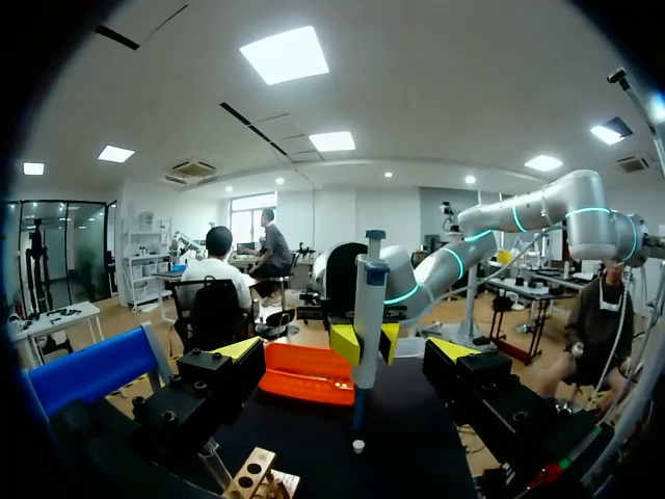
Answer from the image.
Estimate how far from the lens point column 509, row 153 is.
Approx. 2.52 m.
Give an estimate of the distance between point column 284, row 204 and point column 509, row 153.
Approx. 5.18 m.
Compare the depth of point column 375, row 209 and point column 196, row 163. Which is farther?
Point column 375, row 209.
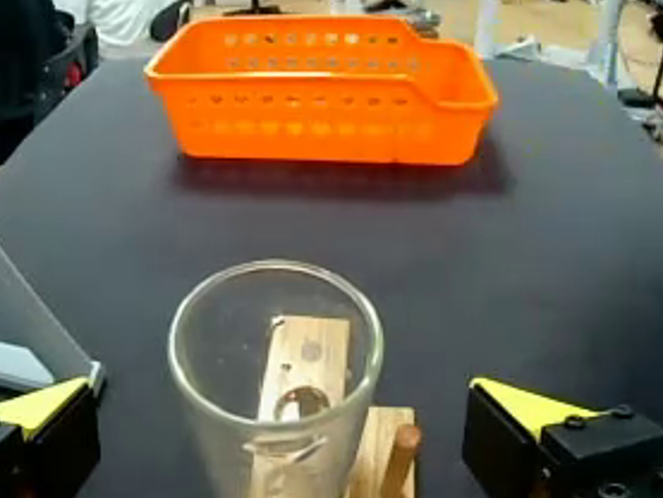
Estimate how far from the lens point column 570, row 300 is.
Approx. 0.32 m.
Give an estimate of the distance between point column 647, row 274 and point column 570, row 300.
Approx. 0.08 m.
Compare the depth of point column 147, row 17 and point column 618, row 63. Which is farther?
Point column 618, row 63.
